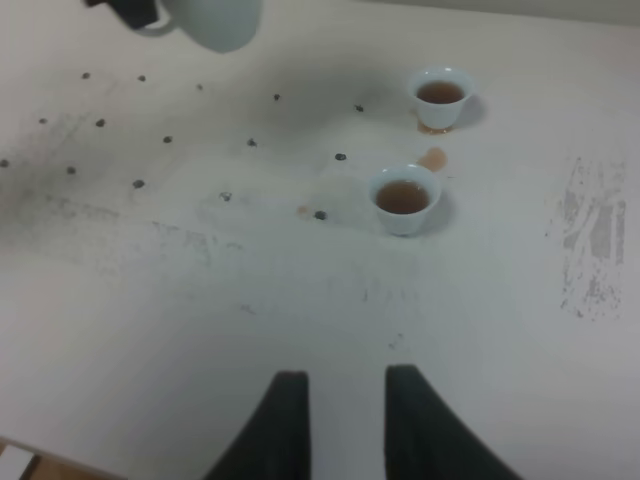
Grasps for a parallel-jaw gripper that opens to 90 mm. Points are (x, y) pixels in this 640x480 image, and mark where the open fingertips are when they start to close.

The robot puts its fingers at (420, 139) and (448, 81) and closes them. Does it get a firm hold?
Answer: Yes

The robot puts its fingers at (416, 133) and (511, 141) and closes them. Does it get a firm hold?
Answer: No

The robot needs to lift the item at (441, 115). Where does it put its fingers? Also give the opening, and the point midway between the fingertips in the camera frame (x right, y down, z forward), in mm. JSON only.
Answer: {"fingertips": [[394, 105], [482, 112]], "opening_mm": 77, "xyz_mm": [105, -102, 452]}

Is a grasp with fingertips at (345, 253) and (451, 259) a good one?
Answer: No

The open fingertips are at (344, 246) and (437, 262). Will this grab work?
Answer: No

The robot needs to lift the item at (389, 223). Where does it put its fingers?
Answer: [[352, 208], [451, 215]]

